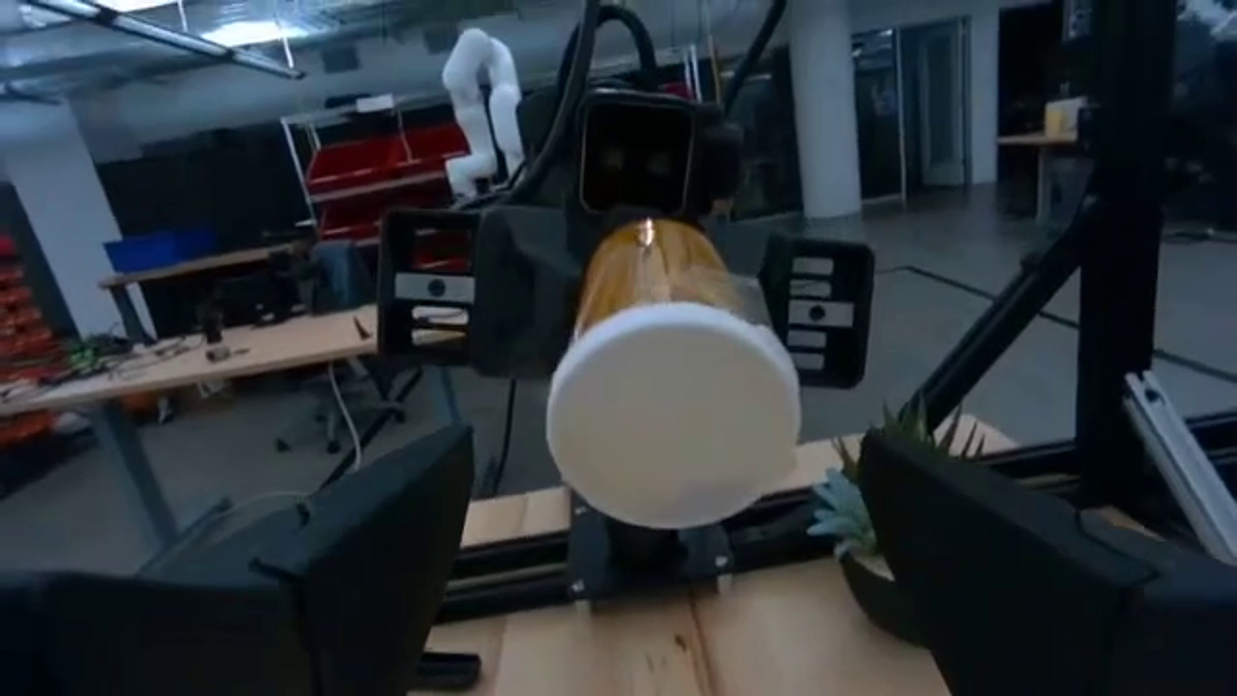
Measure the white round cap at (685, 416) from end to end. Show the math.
Real size ≈ 4.2 cm
Opposite edges: (547, 416), (799, 416)
Size in pixels = 799 - 547 = 252 px
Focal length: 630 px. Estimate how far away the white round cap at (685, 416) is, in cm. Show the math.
Distance from the camera = focal length · real size / size in pixels = 630 · 4.2 / 252 = 10.5 cm
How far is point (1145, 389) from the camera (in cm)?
43.6
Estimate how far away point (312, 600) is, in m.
0.060
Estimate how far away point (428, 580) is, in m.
0.087
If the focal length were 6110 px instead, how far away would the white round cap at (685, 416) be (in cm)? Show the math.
Distance from the camera = focal length · real size / size in pixels = 6110 · 4.2 / 252 = 101.8 cm
